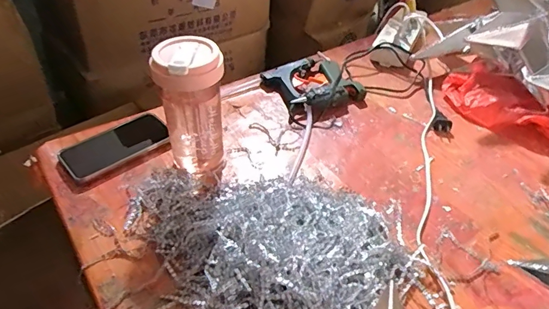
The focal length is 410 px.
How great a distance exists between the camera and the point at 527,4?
0.692 m

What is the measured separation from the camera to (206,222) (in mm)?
456

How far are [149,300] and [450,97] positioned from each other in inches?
22.87

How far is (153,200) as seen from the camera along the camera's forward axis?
20.55 inches

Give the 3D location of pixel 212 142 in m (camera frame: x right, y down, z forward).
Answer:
(-0.081, -0.016, 0.540)

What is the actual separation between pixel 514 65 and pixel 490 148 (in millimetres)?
223

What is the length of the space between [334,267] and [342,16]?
1.823 m

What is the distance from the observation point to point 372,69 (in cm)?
79.7

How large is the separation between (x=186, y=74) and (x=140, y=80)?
115.7 centimetres

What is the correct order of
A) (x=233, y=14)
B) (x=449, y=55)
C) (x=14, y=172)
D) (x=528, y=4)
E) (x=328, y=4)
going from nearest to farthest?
(x=528, y=4) → (x=449, y=55) → (x=14, y=172) → (x=233, y=14) → (x=328, y=4)

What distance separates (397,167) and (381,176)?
0.109 feet

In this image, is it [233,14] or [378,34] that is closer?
[378,34]

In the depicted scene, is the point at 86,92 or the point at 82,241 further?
the point at 86,92

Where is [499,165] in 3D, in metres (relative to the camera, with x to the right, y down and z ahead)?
(0.327, 0.016, 0.597)

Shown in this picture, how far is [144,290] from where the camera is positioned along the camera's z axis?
441 millimetres

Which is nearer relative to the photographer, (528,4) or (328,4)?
(528,4)

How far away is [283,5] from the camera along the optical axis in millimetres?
1908

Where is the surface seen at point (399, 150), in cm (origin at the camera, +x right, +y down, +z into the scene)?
(18.8, -0.5, 61.6)

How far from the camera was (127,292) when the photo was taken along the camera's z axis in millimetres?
436

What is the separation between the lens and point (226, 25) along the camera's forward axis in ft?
5.804

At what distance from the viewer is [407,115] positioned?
684 mm

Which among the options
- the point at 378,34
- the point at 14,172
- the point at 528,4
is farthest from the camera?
the point at 14,172

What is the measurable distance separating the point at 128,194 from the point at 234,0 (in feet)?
4.661
